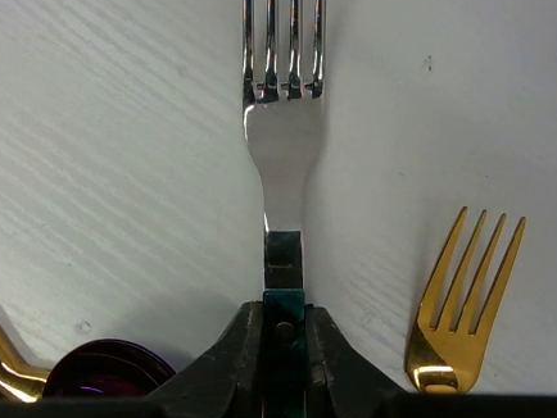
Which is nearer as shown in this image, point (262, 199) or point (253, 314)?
point (253, 314)

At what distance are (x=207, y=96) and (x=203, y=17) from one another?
0.023 metres

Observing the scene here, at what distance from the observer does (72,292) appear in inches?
5.95

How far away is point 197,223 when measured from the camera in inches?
5.98

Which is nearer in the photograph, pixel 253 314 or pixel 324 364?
pixel 324 364

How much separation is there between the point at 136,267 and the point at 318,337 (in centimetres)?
6.7

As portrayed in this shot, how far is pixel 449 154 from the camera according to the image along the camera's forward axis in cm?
15.3

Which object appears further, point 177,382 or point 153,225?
point 153,225

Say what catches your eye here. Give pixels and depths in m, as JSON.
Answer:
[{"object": "gold fork", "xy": [466, 305], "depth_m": 0.151}, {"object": "purple spoon", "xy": [109, 363], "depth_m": 0.129}, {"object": "silver fork", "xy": [284, 132], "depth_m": 0.151}]

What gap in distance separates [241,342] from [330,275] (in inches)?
2.02

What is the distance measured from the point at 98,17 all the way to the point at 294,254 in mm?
90

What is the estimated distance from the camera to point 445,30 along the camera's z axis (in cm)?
15.3

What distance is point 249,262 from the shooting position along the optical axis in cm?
15.2

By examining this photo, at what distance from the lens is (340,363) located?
9.3cm

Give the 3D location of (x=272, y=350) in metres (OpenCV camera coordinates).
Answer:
(-0.001, 0.036, 0.128)

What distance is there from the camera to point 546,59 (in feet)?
0.503

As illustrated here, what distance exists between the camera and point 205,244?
15.2 cm

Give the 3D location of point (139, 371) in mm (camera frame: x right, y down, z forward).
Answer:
(-36, 42, 128)
